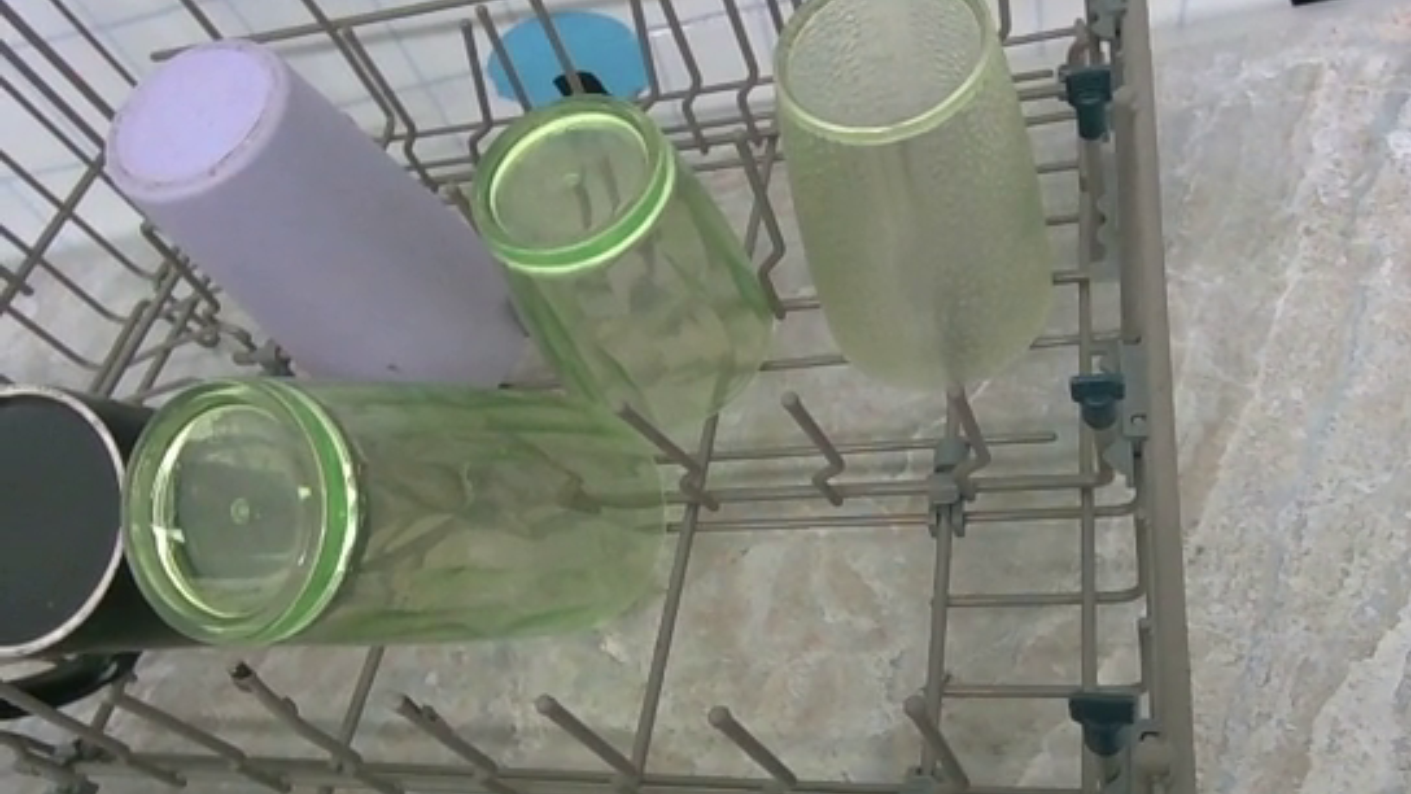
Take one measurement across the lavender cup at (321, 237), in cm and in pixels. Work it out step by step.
Actual span ~ 7.0 cm
Endpoints: (247, 312), (396, 164)
Apparent span = sqrt((396 - 247)**2 + (312 - 164)**2) = 210 px
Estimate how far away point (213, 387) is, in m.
0.229
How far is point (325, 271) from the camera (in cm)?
32.4
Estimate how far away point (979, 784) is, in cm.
31.0
